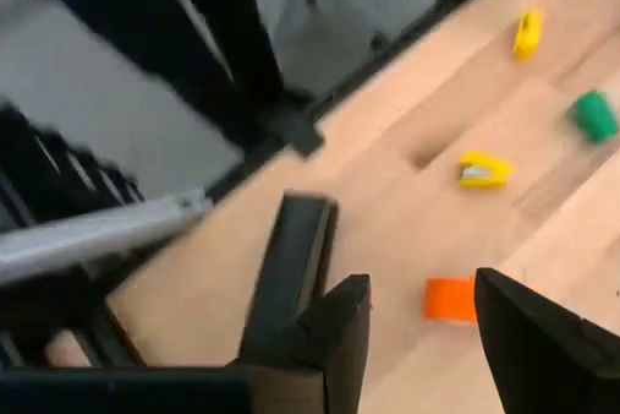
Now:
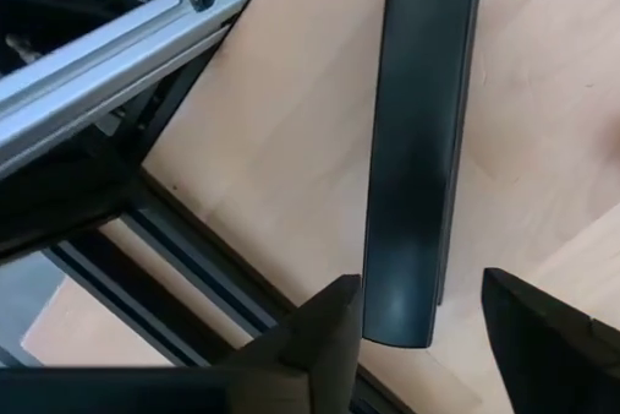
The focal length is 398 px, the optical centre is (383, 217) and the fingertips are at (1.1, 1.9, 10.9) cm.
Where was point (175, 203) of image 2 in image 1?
[119, 329]
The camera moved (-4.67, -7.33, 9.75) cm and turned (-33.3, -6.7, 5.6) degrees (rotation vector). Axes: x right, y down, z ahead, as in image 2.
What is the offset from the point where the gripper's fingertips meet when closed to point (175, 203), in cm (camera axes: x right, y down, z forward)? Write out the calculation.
In image 1: (119, 329)
Lens distortion: small
Corrected for the turn = (119, 329) rotated by (33.3, 6.7, -5.6) degrees = (183, 113)
Disparity in y = 113 - 203 = -90 px
Pixels from centre = 113 - 217 = -104 px
Depth = (focal length * move down - pixels from centre * move ahead) / disparity = (398 * (-7.33) - (-104) * 9.75) / (-90) = (-2917.34 - (-1014)) / (-90) = -1903.34 / (-90) = 21.1 cm
Right of the camera = (x - centre x) * depth / focal length = (175 - 383) * 21.1 / 398 = -11.0 cm
Down from the camera = (y - centre y) * depth / focal length = (203 - 217) * 21.1 / 398 = -0.7 cm
From the fingertips = (right, down, depth) - fingertips = (-11.0, -0.7, 21.1) - (1.1, 1.9, 10.9) = (-12.1, -2.6, 10.2) cm
Would the fingertips close on that exact spot? no
